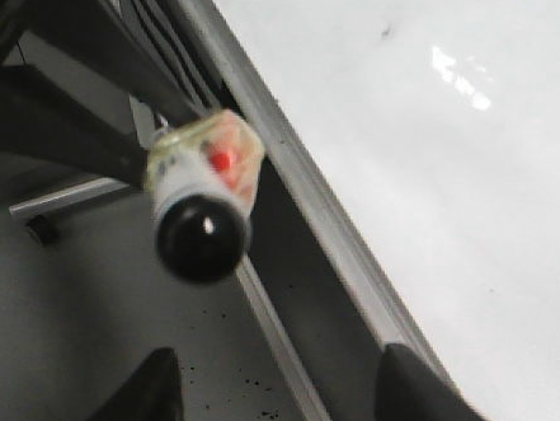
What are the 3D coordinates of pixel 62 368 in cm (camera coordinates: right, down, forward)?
(-40.1, 29.1, 115.6)

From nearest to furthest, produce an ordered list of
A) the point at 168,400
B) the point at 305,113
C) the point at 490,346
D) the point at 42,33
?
the point at 168,400
the point at 42,33
the point at 490,346
the point at 305,113

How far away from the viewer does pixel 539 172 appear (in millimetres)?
242

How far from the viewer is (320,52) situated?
12.77 inches

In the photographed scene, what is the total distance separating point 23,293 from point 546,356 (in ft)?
3.899

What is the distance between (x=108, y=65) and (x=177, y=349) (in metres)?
1.054

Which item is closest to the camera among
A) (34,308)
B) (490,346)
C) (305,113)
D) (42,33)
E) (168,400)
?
(168,400)

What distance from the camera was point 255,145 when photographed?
0.161m

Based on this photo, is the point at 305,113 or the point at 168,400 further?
the point at 305,113

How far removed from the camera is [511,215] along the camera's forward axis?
0.809 ft

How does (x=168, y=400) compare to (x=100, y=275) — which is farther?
(x=100, y=275)

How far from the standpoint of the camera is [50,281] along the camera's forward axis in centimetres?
126.0

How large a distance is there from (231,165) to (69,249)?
1231 millimetres

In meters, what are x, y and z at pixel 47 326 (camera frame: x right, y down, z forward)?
(-0.447, 0.223, 1.205)

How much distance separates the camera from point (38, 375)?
1147 mm

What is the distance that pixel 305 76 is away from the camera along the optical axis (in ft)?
1.081

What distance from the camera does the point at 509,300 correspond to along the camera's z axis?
24.2cm

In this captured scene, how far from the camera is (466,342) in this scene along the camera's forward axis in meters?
0.250

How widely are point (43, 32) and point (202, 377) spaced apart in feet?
3.401

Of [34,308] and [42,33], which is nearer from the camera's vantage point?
[42,33]

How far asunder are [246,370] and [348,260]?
2.981 ft

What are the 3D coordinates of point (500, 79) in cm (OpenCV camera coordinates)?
(9.1, -5.4, 25.8)

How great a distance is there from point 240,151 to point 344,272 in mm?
144
